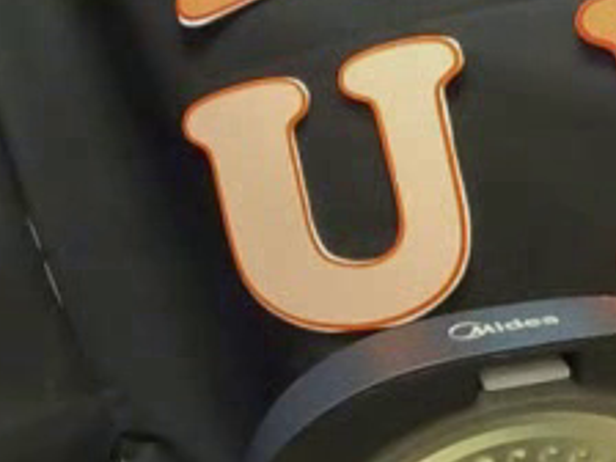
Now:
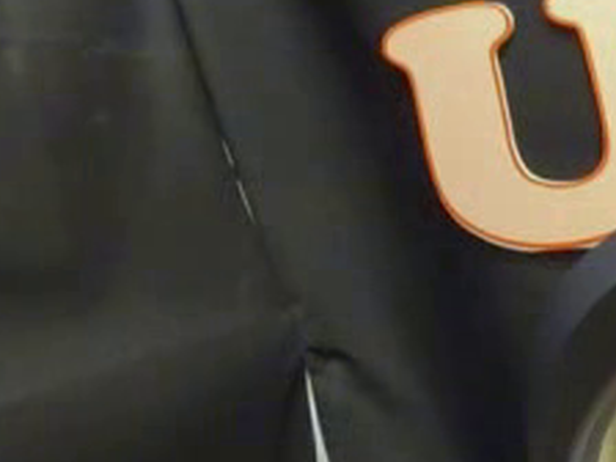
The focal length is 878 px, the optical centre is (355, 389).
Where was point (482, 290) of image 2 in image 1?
[285, 368]
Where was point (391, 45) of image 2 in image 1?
[191, 124]
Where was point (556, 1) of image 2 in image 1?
[351, 75]
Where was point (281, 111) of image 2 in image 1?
[84, 191]
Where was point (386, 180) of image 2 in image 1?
[194, 258]
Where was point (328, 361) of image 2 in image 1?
[143, 446]
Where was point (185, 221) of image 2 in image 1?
out of view
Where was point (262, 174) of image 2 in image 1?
[67, 255]
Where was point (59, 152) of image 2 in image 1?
out of view
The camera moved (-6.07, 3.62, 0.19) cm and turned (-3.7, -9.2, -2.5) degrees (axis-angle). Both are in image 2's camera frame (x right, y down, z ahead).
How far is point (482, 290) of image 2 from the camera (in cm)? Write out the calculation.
Match in image 1: (285, 368)
Lens distortion: too large to triangulate
Depth by eye ≈ 96.2 cm
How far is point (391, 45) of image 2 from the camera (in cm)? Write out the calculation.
Match in image 1: (191, 124)
Lens distortion: too large to triangulate
Depth by eye ≈ 91.5 cm
